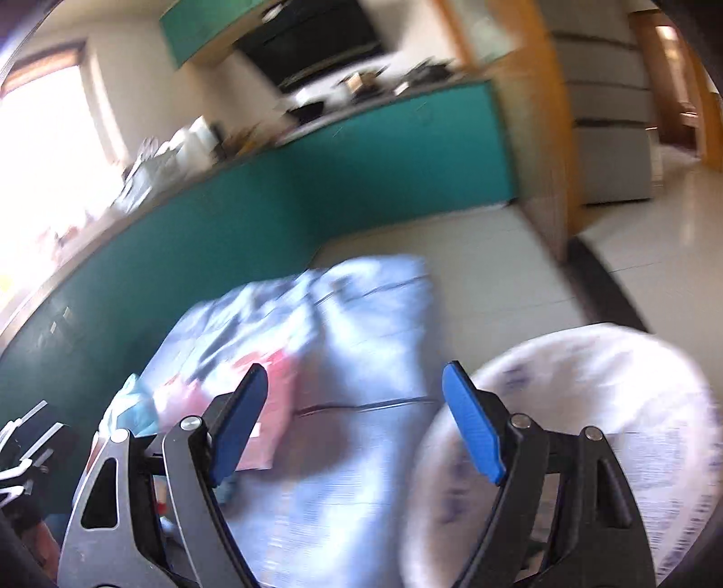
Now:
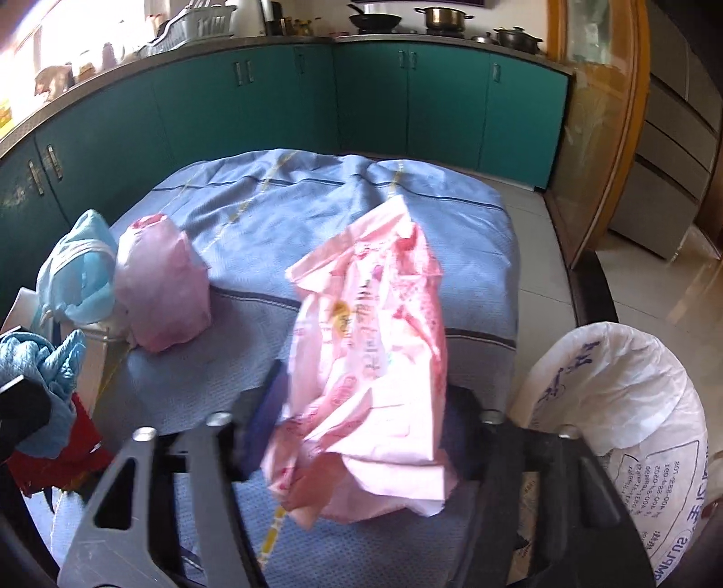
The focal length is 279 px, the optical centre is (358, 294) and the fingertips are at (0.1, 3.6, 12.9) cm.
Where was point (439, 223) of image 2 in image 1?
[363, 320]
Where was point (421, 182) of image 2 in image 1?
[353, 284]
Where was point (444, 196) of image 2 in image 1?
[370, 291]
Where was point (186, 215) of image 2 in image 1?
[195, 363]
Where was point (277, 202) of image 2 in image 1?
[255, 337]
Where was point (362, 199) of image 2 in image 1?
[310, 318]
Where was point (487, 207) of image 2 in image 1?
[412, 282]
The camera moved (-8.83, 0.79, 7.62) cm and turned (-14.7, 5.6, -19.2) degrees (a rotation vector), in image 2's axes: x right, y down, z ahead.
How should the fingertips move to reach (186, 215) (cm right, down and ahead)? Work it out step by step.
Same point in image 1: (195, 363)
Lens distortion: too large to triangulate
Depth ~ 25.7 cm
Right of the camera ~ -19.0 cm
Down from the camera ~ -8.7 cm
From the fingertips = (right, down, depth) - fingertips = (-19.0, -8.7, 25.7) - (0.1, 3.6, 12.9) = (-19.1, -12.3, 12.8) cm
If I closed now, would that point be between the fingertips? no
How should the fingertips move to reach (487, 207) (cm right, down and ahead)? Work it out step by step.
Same point in image 1: (412, 282)
Lens distortion: too large to triangulate
Depth ~ 24.3 cm
Right of the camera ~ 12.7 cm
Down from the camera ~ -8.5 cm
From the fingertips = (right, down, depth) - fingertips = (12.7, -8.5, 24.3) - (0.1, 3.6, 12.9) = (12.6, -12.1, 11.4) cm
If I closed now, would that point be between the fingertips? no
